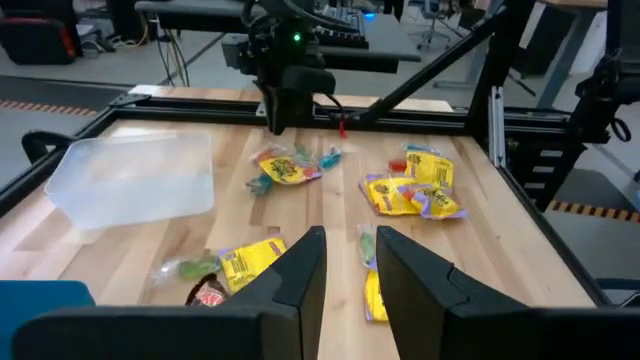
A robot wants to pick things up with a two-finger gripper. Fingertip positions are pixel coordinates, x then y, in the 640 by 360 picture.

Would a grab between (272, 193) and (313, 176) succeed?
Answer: No

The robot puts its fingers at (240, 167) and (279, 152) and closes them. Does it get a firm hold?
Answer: No

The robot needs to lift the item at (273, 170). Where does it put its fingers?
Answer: [[264, 184], [301, 165]]

